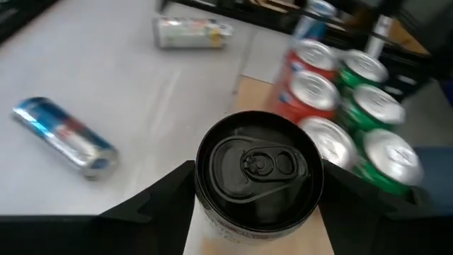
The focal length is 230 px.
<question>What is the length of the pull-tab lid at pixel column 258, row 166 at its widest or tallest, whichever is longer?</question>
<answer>A ruler laid along the pull-tab lid at pixel column 258, row 166 would read about 1.5 inches.</answer>
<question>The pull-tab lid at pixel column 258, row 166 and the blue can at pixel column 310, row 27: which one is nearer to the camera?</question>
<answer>In this photo, of the pull-tab lid at pixel column 258, row 166 and the blue can at pixel column 310, row 27, the one closer to the camera is the pull-tab lid.</answer>
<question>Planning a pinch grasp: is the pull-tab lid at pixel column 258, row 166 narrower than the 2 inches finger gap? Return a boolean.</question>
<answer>True</answer>
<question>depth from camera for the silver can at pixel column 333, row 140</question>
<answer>The silver can at pixel column 333, row 140 sits 8.5 inches from the camera.</answer>
